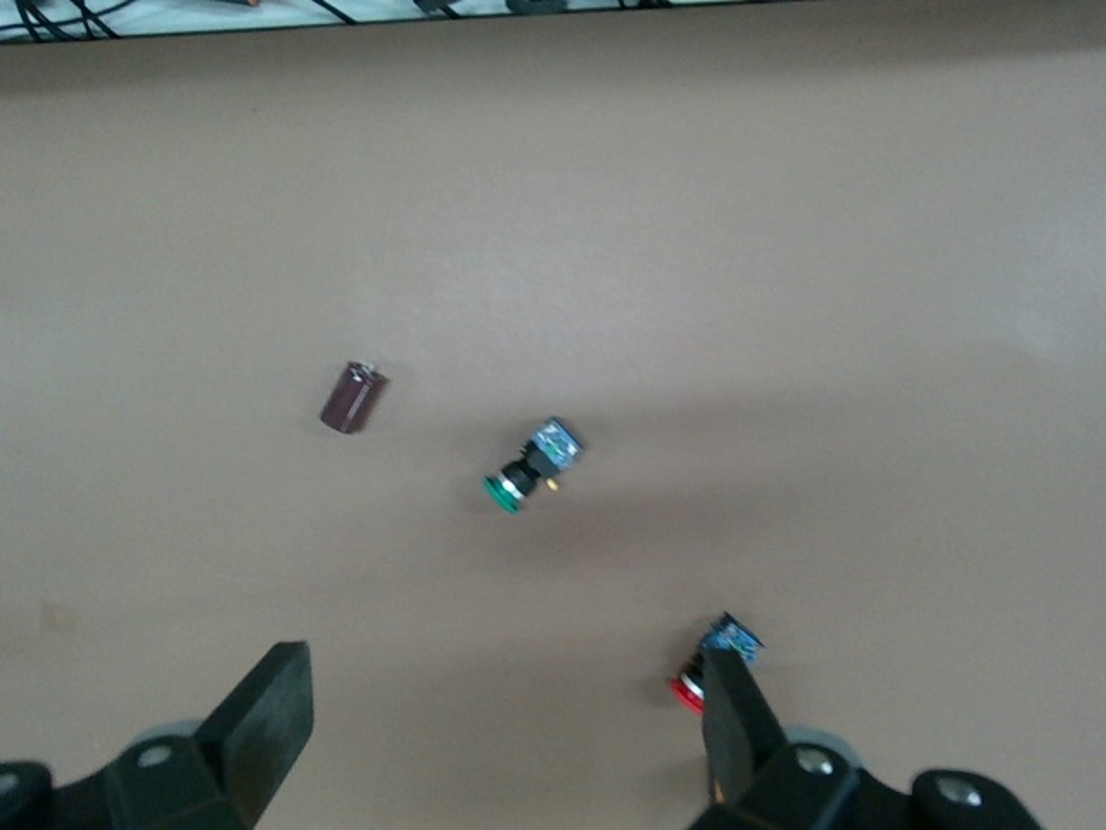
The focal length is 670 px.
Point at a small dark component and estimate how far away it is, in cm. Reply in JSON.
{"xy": [358, 388], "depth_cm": 51.5}
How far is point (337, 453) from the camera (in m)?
0.544
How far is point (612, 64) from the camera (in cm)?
51.4
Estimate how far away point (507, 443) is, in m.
0.544
